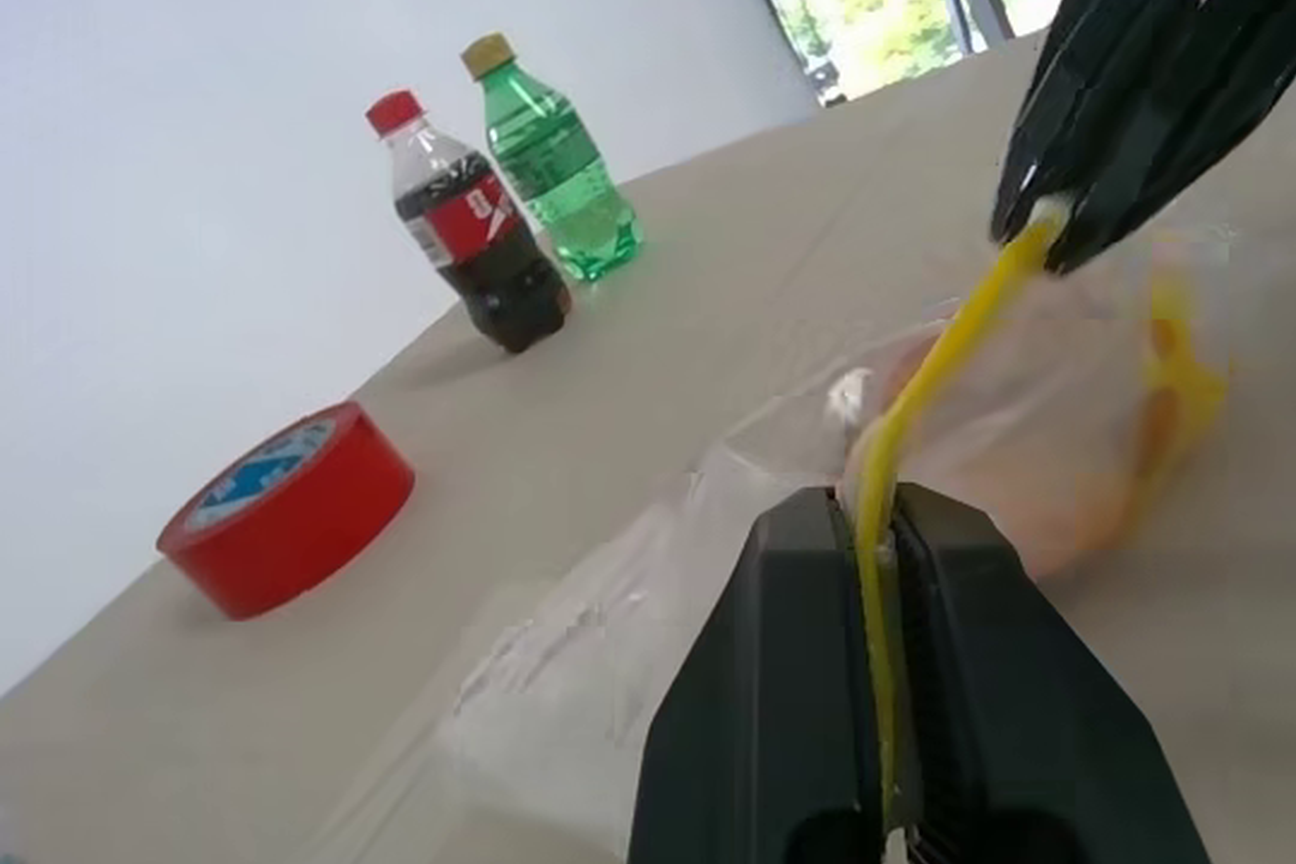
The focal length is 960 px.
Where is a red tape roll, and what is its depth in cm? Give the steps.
Location: (291, 512)
Edge pixels: (200, 584), (383, 437)
Size in pixels = √((383 − 200)² + (584 − 437)²) = 235 px
Real size ≈ 10.7 cm
Distance = focal length × real size / size in pixels = 960 × 10.7 / 235 = 43.7 cm
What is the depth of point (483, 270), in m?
0.556
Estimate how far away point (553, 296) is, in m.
0.585
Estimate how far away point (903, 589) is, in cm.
8.2
